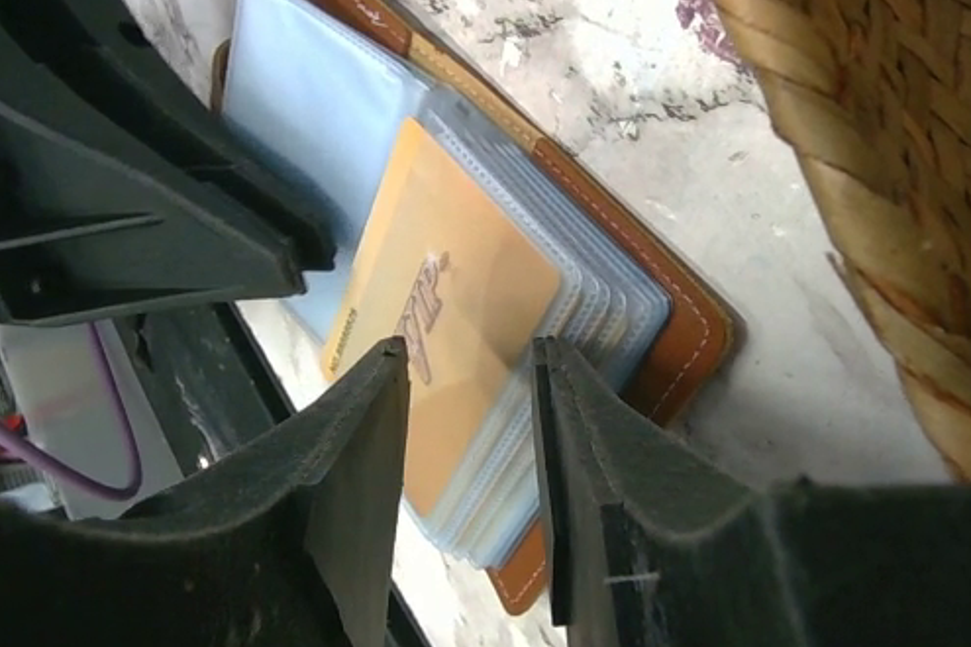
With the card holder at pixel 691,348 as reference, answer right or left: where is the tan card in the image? Left.
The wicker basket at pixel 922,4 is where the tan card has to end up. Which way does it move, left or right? Right.
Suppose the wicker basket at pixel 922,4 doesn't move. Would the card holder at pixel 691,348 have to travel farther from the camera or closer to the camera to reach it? Closer.
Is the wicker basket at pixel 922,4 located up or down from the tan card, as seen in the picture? Up.
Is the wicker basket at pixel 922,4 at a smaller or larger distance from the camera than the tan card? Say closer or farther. Closer.
